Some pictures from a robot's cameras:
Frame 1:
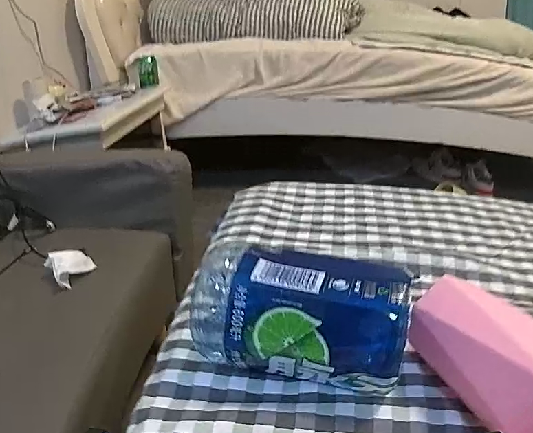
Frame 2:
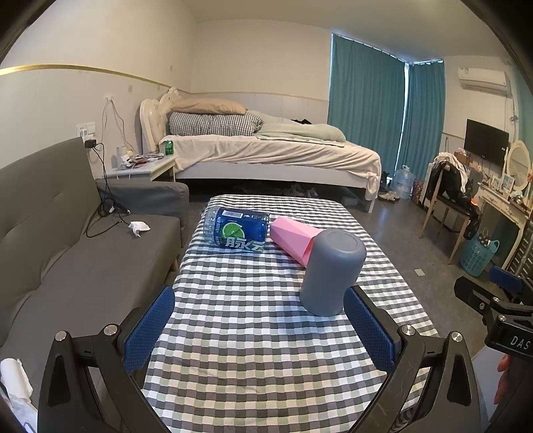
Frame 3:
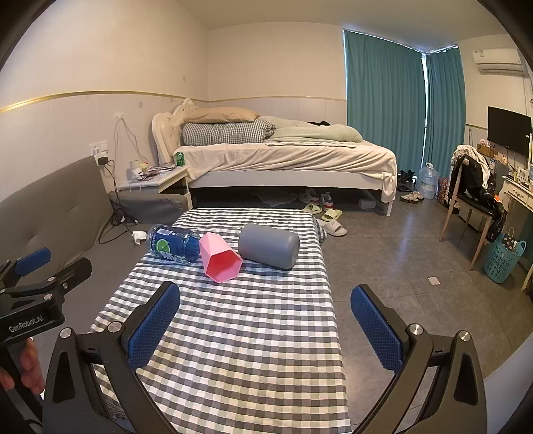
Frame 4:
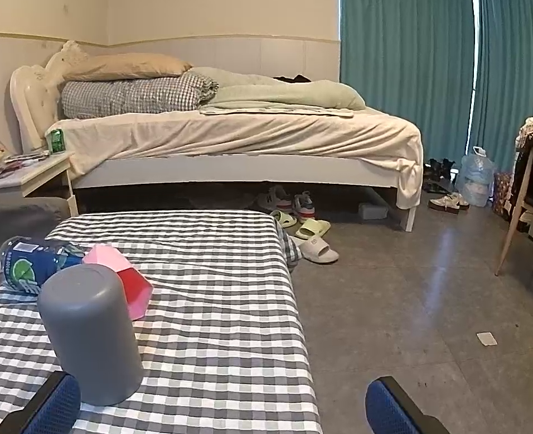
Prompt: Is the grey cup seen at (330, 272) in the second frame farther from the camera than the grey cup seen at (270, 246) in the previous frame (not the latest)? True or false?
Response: false

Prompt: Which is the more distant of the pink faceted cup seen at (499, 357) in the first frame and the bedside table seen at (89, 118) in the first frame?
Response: bedside table

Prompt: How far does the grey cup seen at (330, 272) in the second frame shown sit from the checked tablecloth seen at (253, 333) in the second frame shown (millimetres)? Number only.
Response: 116

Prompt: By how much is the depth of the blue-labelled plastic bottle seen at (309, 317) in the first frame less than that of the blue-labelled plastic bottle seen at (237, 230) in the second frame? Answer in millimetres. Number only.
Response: 148

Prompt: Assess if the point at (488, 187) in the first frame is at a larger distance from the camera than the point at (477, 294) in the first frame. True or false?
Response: true

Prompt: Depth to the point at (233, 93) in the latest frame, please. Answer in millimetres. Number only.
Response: 2063

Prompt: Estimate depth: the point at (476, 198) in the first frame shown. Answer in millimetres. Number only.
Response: 434

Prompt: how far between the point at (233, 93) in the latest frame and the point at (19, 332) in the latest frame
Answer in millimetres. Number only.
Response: 1992

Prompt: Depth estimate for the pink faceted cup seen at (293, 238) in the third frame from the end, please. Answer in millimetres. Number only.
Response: 334

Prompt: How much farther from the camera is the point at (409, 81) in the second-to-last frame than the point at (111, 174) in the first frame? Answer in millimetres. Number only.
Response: 1357

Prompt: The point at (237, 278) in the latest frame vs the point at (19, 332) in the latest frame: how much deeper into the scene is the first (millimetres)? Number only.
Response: 130

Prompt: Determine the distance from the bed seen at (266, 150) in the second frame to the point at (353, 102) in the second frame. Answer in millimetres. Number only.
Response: 2314

